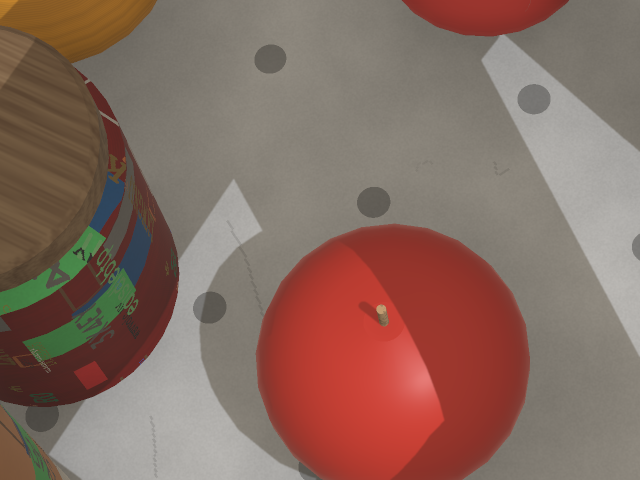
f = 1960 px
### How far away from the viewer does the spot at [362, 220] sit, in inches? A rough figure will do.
23 inches

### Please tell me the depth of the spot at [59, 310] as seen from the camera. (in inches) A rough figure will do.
20 inches

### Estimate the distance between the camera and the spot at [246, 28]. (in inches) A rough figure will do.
24 inches

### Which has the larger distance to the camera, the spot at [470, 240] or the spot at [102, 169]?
The spot at [470, 240]

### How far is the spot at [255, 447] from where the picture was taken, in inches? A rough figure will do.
22 inches

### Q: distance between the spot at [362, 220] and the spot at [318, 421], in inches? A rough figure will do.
4 inches

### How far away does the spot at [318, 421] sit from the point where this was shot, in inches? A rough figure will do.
20 inches

